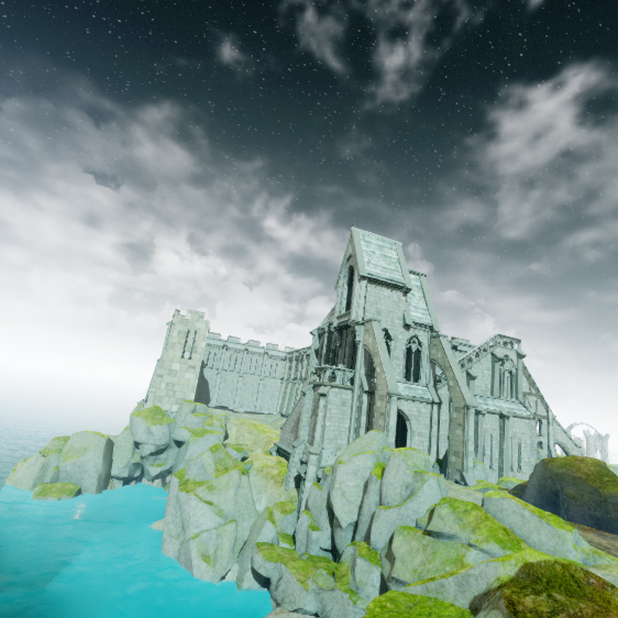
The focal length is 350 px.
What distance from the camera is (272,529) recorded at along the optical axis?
23.3 m

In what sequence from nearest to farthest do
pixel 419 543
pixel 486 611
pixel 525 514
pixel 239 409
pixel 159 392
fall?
1. pixel 486 611
2. pixel 525 514
3. pixel 419 543
4. pixel 159 392
5. pixel 239 409

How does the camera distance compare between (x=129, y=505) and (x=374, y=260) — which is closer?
(x=374, y=260)

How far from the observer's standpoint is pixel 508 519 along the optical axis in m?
14.4

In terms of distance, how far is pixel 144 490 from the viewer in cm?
3860

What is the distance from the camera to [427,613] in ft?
18.7

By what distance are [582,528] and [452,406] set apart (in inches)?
439

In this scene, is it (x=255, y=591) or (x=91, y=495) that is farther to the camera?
(x=91, y=495)

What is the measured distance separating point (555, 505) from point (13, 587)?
1459 inches

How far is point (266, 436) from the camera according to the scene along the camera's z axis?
42799mm

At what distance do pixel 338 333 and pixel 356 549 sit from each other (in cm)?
1826

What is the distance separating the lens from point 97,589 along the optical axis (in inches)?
884

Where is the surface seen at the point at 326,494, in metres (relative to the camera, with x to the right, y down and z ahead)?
(1.14, 12.33, 22.85)

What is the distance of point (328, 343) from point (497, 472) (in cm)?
1961

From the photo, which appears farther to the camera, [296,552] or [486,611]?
[296,552]

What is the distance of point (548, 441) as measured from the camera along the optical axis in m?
40.1

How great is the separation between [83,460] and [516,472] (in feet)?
140

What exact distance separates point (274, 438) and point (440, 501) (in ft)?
92.0

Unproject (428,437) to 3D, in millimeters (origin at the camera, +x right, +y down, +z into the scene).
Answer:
(10156, 11062, 29523)

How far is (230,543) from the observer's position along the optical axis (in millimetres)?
23830

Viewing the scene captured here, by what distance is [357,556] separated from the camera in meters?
17.3

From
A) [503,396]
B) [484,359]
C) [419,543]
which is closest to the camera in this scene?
[419,543]

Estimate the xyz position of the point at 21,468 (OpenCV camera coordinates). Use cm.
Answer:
(-2926, 1652, 3574)
